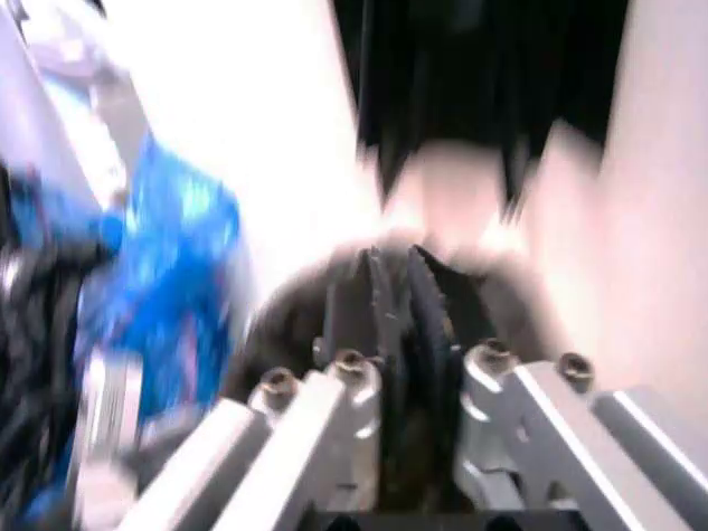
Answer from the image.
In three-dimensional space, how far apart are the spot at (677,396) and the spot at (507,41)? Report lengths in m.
0.417
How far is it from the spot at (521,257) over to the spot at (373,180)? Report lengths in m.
0.214
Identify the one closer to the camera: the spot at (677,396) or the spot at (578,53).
spot at (578,53)
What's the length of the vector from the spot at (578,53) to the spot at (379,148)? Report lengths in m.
0.219
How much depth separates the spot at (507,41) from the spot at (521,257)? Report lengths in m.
0.138
